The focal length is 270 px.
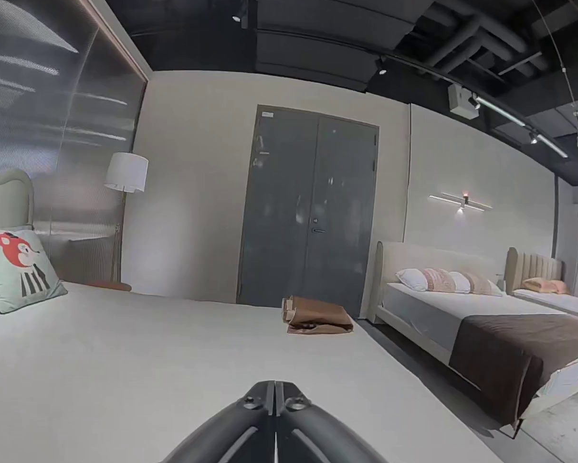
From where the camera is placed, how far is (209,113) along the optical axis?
2886 millimetres

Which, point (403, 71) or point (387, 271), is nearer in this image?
point (387, 271)

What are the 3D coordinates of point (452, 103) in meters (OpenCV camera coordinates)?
(2.357, -1.918, 3.253)

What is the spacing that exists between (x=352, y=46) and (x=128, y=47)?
2.24m

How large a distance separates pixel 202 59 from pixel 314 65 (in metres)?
1.38

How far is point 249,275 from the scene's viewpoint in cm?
294.0

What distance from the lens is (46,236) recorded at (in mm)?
1448

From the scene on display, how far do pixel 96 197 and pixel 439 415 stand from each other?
2857 millimetres

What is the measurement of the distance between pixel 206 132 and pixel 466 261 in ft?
11.66

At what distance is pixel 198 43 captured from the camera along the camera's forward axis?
2864mm

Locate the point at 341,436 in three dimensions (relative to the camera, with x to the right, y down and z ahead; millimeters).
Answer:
(17, 62, 66)

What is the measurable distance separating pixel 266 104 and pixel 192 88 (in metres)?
0.92

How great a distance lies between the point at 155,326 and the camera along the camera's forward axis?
2.827ft

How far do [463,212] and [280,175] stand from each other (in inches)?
99.68

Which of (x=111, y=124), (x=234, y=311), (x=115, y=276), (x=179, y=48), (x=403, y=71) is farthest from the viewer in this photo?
(x=403, y=71)

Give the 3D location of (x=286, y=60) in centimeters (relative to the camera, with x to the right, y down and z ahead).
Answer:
(-2.0, -193.2, 271.3)

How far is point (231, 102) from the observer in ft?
9.58

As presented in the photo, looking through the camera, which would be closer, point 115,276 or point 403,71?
point 115,276

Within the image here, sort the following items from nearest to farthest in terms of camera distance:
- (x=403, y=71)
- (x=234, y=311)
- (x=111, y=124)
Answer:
(x=234, y=311), (x=111, y=124), (x=403, y=71)

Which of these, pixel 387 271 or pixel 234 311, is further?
pixel 387 271

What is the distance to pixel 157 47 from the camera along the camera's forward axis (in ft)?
9.22

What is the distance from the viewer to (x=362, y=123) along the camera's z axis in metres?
3.11

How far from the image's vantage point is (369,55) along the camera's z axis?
7.768ft
